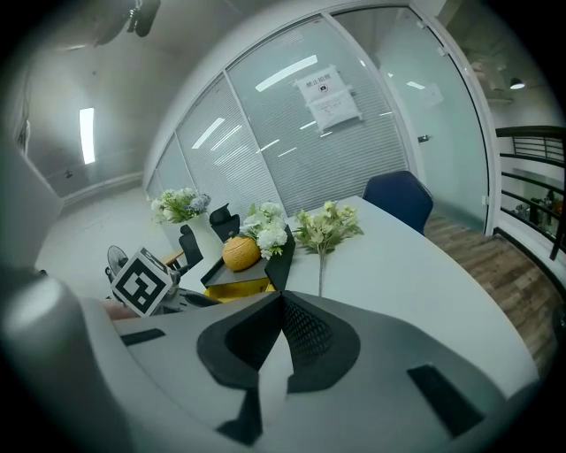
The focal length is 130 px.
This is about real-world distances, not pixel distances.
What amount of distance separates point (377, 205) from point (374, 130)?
565 millimetres

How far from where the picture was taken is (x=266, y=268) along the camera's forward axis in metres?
0.239

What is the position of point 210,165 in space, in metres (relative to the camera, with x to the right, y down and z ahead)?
(-0.832, -0.704, 1.353)

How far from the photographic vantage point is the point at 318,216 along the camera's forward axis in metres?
0.374

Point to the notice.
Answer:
(329, 96)

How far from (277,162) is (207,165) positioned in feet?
2.959

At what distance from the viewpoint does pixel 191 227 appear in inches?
16.04

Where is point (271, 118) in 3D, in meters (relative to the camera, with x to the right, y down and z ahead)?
(-0.086, -0.894, 0.928)

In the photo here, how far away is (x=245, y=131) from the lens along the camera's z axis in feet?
3.454

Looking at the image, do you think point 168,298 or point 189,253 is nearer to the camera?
point 168,298

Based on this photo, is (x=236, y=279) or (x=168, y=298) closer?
(x=168, y=298)

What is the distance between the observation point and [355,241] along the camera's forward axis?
335 millimetres

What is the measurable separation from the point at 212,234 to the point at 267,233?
0.254m

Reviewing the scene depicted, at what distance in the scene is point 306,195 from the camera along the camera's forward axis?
1090mm

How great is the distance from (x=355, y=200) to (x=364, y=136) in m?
0.542

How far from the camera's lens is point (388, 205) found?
2.041 feet

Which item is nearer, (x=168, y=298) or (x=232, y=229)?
(x=168, y=298)

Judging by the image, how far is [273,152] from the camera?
1047 mm
